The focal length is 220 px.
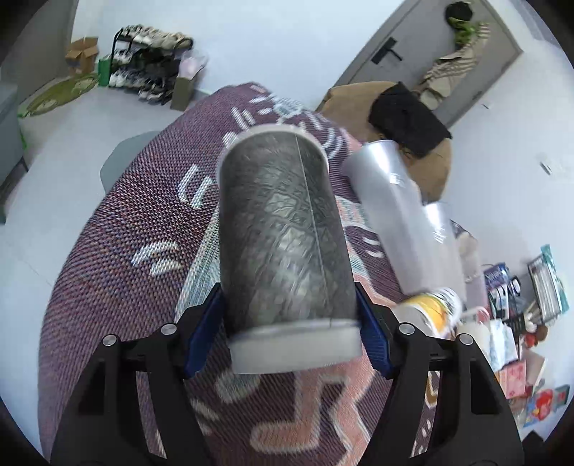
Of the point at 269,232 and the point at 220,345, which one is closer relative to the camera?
the point at 269,232

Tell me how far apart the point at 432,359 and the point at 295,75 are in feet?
5.18

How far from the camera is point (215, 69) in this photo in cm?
119.5

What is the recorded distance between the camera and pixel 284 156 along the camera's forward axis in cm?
11.8

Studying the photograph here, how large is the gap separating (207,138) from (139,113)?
144.3 centimetres

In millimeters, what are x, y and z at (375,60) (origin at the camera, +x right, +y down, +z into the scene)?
(566, -1087, 1020)

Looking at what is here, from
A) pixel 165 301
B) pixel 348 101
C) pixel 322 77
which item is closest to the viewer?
pixel 165 301

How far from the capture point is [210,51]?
1.08m

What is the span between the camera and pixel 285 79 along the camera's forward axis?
1.24 m

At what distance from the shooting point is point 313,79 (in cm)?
121.9

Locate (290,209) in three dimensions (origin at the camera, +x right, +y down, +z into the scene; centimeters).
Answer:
(0.1, -1.0, 10.4)

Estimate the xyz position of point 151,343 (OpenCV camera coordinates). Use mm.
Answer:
(-51, 42, 63)

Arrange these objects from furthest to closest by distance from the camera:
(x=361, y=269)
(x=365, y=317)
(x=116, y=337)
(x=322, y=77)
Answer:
(x=322, y=77)
(x=361, y=269)
(x=365, y=317)
(x=116, y=337)

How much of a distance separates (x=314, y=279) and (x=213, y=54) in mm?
1666

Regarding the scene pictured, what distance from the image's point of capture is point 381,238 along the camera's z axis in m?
0.26

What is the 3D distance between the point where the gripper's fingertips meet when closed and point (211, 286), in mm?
56

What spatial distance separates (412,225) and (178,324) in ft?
0.83

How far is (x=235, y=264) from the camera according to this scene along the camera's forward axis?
0.329 feet

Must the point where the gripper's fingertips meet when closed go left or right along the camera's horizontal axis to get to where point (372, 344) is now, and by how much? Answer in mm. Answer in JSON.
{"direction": "right", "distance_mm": 37}

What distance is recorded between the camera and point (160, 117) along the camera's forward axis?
3.784 feet

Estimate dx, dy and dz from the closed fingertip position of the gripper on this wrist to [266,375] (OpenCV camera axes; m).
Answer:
(-0.015, 0.068, 0.000)

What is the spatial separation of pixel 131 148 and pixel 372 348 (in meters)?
0.71

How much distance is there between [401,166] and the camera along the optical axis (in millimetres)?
243

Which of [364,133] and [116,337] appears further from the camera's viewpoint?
[364,133]

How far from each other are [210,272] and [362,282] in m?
0.15

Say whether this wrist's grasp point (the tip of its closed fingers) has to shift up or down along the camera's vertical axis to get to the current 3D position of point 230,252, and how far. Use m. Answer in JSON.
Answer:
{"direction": "up", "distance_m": 0.023}

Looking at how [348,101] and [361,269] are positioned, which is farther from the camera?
[348,101]
